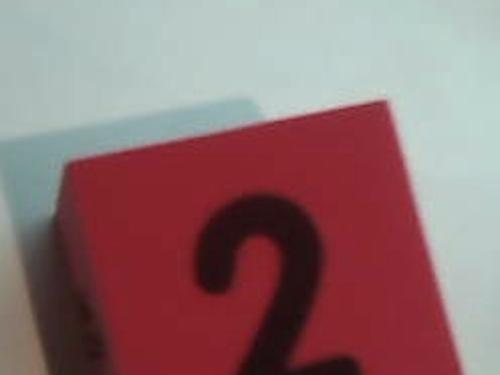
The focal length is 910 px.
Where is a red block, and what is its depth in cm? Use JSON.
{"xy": [253, 269], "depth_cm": 13.1}
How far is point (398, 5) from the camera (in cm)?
20.2
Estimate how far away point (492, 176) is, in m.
0.20
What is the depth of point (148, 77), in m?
0.18
